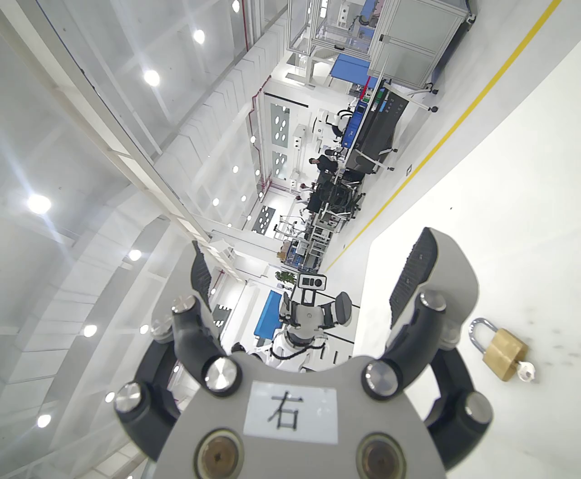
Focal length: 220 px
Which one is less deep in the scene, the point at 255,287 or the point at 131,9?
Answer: The point at 131,9
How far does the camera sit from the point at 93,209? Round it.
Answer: Approx. 265cm
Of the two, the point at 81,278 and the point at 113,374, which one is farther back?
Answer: The point at 113,374
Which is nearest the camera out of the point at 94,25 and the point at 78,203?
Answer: The point at 94,25
